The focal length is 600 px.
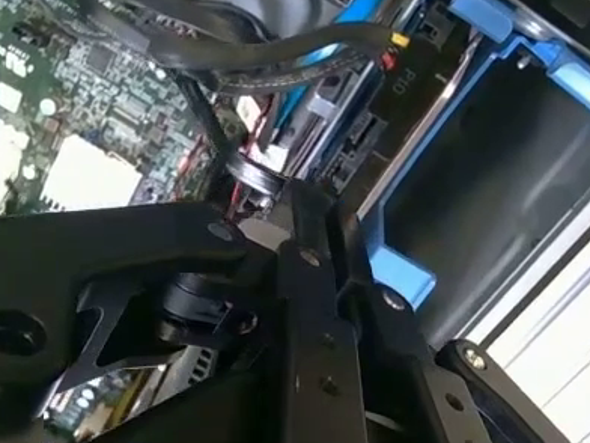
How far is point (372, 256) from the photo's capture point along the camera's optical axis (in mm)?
183

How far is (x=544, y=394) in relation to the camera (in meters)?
0.372

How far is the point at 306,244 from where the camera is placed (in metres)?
0.130

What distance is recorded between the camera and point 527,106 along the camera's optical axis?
24.2 cm

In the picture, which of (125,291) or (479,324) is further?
(479,324)

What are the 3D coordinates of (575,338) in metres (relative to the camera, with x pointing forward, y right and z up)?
(0.354, 0.169, -0.070)

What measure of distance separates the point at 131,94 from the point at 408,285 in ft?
0.633

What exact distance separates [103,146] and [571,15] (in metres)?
0.244

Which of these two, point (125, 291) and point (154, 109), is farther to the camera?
point (154, 109)

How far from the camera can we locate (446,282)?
8.56 inches

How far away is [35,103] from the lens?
0.318 metres

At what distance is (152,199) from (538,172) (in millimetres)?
206

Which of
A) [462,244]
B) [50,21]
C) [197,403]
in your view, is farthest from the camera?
[50,21]

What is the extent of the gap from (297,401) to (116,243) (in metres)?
0.039

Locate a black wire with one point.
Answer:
(190,36)

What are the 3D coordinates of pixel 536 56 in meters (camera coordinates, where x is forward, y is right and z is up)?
(0.174, 0.070, 0.048)

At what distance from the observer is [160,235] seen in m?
0.101

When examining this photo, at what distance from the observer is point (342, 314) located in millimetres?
121
